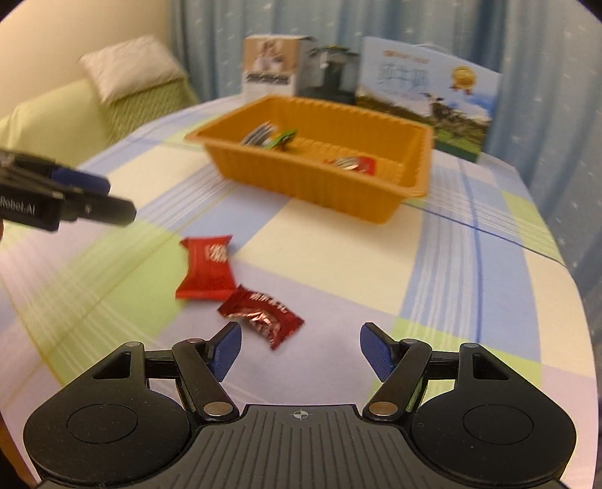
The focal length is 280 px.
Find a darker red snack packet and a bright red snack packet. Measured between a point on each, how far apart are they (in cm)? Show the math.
Darker red snack packet: pixel (263, 318), depth: about 18.6 cm
Bright red snack packet: pixel (208, 268), depth: about 21.5 cm
Offset in the image plane: about 5.8 cm
Depth offset = 21.5 - 18.6 = 2.9 cm
Straight-line distance = sqrt(offset in the image plane^2 + depth offset^2) = sqrt(5.8^2 + 2.9^2) = 6.5 cm
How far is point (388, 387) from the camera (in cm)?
6.6
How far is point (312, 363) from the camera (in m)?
0.17
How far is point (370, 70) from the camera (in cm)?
45.5
